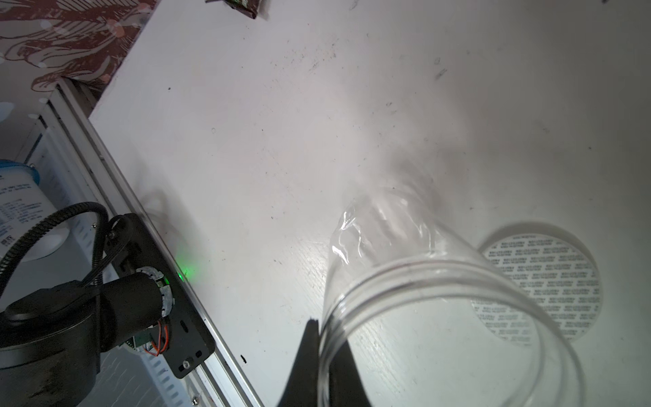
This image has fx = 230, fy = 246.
how far between the desk seen at x=281, y=123 and the silver dotted lid seen at x=539, y=281
A rough figure will do.
10 inches

Which one is more in the foreground, the silver dotted lid seen at x=539, y=281 or pixel x=327, y=346?
pixel x=327, y=346

What's the camera depth reading for the desk seen at x=281, y=123? A rough figure will do.
9 inches

Depth reading at pixel x=112, y=292? A rough figure will do.
9 inches

From where this photo was taken, how far away is pixel x=454, y=318? A rough figure will do.
8 inches

distance camera pixel x=319, y=196
A rough figure will do.
9 inches

From the camera's point of view, is pixel x=594, y=229 more than 13 inches away?
no

